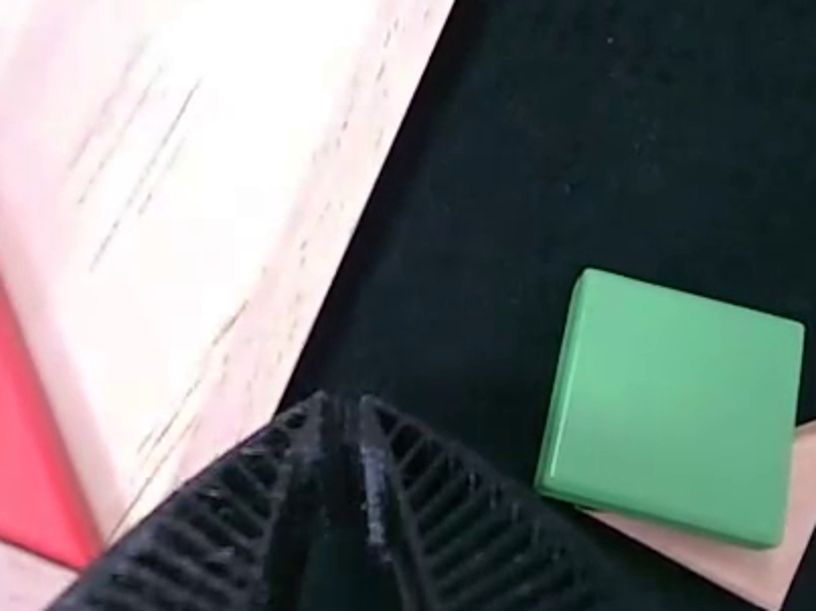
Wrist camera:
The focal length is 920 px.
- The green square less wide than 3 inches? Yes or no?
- Yes
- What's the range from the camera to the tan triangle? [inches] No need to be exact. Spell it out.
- Six inches
